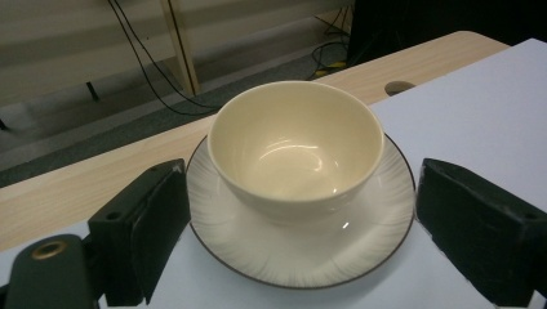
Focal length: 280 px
With the surface at (283, 153) as zero, what's the depth of the surface at (270, 34)? 174.6 centimetres
Is the surface at (72, 228) further away from the camera than the surface at (432, 198)? Yes or no? yes
Need depth of the surface at (120, 291) from the camera. 6.5 centimetres
From the surface at (283, 153), how far is the surface at (120, 291)? 20.8 centimetres
What's the depth of the surface at (210, 34) in this frame? 130.5 centimetres
the camera and the surface at (227, 13) more than 97 centimetres apart? Yes or no? yes
Compute the norm of the vector from the surface at (210, 34) to the surface at (227, 13). 12.1 centimetres
